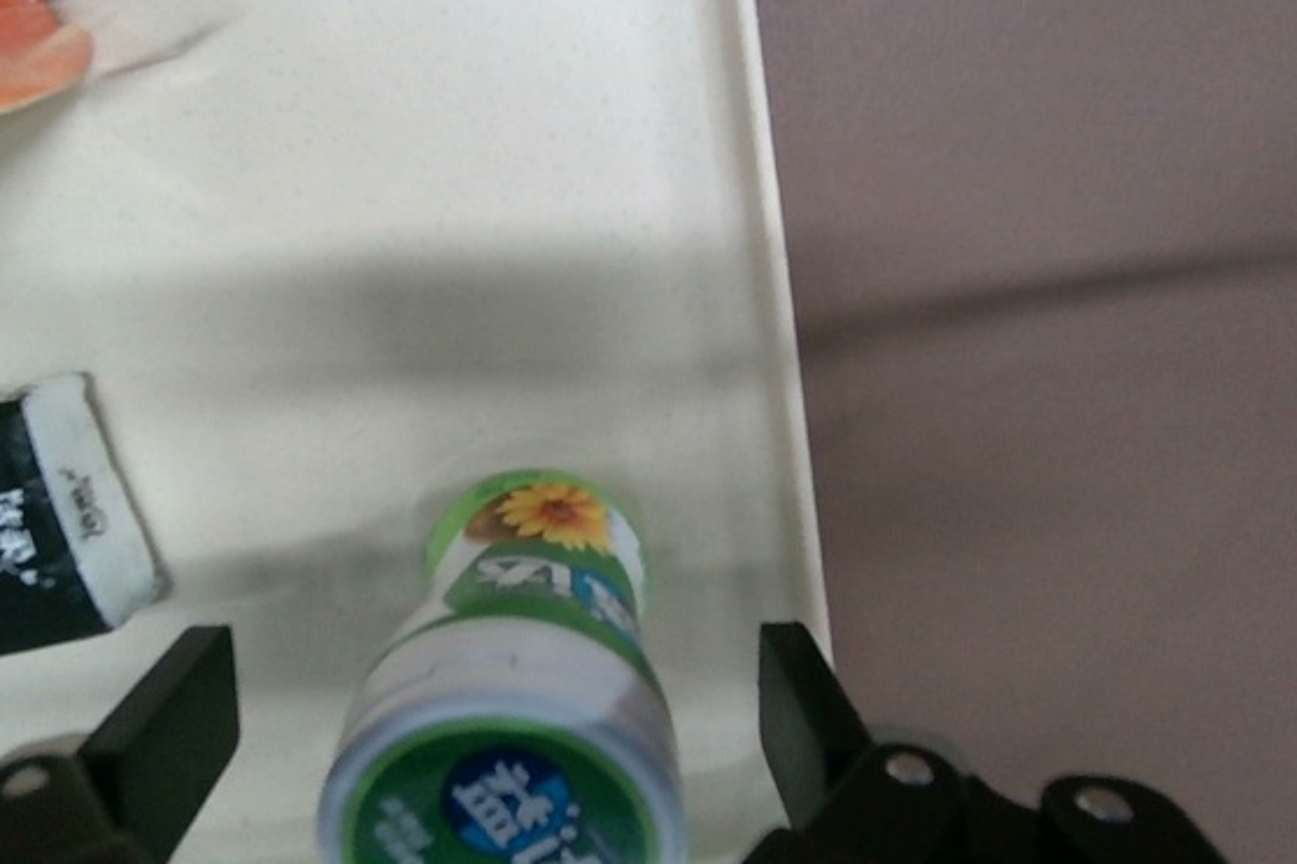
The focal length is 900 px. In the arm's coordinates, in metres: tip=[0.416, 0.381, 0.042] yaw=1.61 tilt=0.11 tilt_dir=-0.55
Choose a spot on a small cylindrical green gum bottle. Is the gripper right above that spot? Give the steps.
Small cylindrical green gum bottle: at (508, 748)
Spot straight below the gripper: (505, 633)
Offset right in the image ≈ 0.005 m
Offset up in the image ≈ 0.003 m
Image right, in the arm's axes = (cos(yaw), sin(yaw)) = (cos(1.61), sin(1.61)) = (-0.039, 0.999)
Image up, in the arm's axes = (-sin(yaw), cos(yaw)) = (-0.999, -0.039)
Move = offset right · image right + offset up · image up = 0.005 · (-0.039, 0.999) + 0.003 · (-0.999, -0.039) = (-0.003, 0.005) m
Target = tip + move = (0.416, 0.381) + (-0.003, 0.005) = (0.413, 0.386) m
Length of the move = √((-0.003)² + 0.005²) = 0.006 m
Lined up (within 0.02 m)? 0.006 < 0.02, so yes
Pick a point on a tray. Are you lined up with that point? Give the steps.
Tray: at (429, 229)
Spot straight below the gripper: (505, 633)
Offset right in the image ≈ -0.020 m
Offset up in the image ≈ 0.064 m
Image right, in the arm's axes = (cos(yaw), sin(yaw)) = (cos(1.61), sin(1.61)) = (-0.039, 0.999)
Image up, in the arm's axes = (-sin(yaw), cos(yaw)) = (-0.999, -0.039)
Move = offset right · image right + offset up · image up = -0.020 · (-0.039, 0.999) + 0.064 · (-0.999, -0.039) = (-0.063, -0.022) m
Target = tip + move = (0.416, 0.381) + (-0.063, -0.022) = (0.353, 0.359) m
Length of the move = √((-0.063)² + (-0.022)²) = 0.067 m
Lined up (within 0.02 m)? 0.067 ≥ 0.02, so no
